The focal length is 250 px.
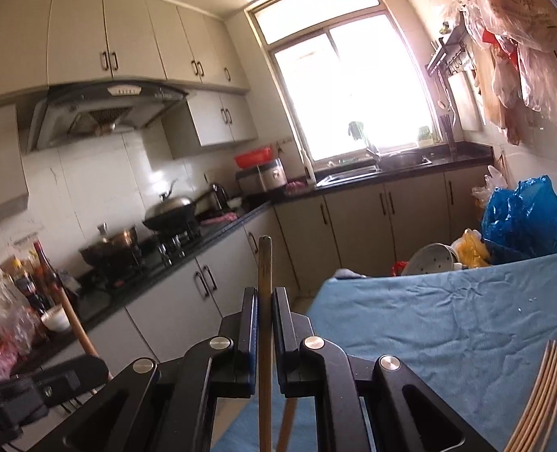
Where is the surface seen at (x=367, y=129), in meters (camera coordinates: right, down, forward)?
(0.629, -0.669, 1.559)

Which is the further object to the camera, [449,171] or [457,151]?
[457,151]

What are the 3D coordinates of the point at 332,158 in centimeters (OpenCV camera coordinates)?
(45.7, -56.2, 197.8)

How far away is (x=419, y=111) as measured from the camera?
4.983 feet

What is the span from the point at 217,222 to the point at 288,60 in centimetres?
158.5

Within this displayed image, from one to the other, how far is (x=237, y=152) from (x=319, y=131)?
0.759 metres

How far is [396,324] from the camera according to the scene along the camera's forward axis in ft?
1.182

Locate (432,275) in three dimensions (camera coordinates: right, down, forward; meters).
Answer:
(0.325, 0.100, 0.440)

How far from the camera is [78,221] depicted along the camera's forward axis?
0.970m

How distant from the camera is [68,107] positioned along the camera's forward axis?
0.615 m

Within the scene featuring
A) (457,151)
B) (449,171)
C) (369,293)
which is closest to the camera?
(369,293)

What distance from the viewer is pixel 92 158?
1.059 m

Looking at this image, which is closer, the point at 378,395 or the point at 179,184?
the point at 378,395

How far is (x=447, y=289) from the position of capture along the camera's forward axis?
381mm

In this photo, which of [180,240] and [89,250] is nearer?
[89,250]

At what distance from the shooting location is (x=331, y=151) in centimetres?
198.9

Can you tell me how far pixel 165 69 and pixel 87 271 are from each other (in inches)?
48.33

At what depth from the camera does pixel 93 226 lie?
41.41 inches

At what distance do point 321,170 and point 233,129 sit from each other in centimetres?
77.5

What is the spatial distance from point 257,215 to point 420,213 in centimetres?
95.7

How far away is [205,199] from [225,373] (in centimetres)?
182.1

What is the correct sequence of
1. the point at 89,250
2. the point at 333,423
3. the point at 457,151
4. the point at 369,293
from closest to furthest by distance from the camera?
the point at 333,423
the point at 369,293
the point at 89,250
the point at 457,151

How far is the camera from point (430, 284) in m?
0.416
